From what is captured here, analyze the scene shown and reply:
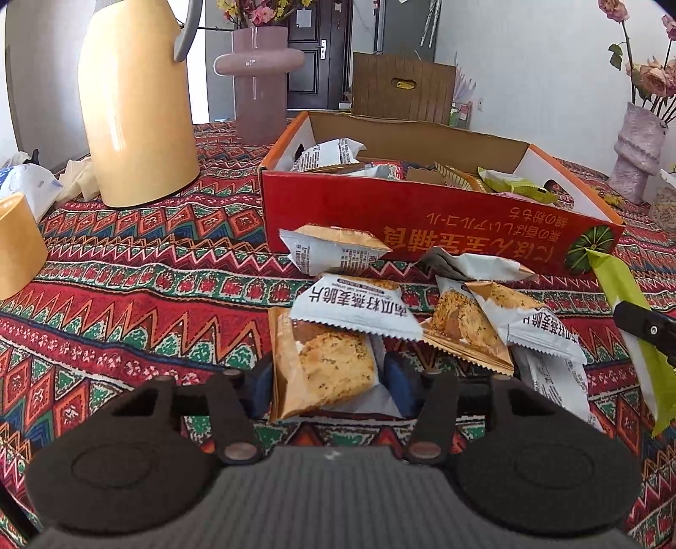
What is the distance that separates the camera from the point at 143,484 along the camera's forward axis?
42 millimetres

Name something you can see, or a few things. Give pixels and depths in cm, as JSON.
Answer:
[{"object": "cracker packet", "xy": [325, 368], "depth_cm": 12.5}, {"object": "red box", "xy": [423, 211], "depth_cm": 20.6}]

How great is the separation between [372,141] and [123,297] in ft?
1.12

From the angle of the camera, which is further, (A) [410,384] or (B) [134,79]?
(B) [134,79]

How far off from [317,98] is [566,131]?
4.00 metres

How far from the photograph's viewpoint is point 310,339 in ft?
0.44

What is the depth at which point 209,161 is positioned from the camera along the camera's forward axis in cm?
40.3

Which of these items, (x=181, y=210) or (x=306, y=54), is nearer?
(x=181, y=210)

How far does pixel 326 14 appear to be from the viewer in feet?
10.72

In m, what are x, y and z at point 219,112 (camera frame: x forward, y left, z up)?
(2.511, 1.070, 1.588)

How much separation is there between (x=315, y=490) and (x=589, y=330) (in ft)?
0.83

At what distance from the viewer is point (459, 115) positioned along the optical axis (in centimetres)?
174.7

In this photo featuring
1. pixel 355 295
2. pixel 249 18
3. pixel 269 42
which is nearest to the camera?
pixel 355 295

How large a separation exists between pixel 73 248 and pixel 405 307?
321 mm

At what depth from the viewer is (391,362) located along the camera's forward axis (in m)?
0.12

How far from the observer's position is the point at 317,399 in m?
0.12

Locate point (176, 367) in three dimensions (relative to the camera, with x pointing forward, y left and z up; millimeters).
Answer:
(160, 90, -49)

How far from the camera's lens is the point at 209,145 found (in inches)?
18.28
